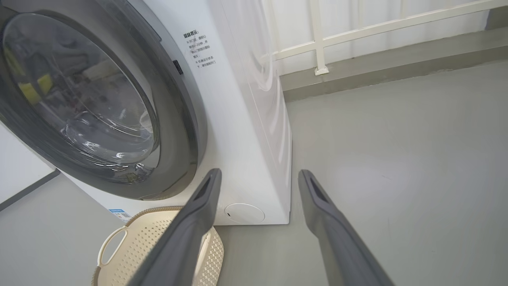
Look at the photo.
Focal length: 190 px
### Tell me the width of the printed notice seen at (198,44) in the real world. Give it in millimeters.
About 30 mm across.

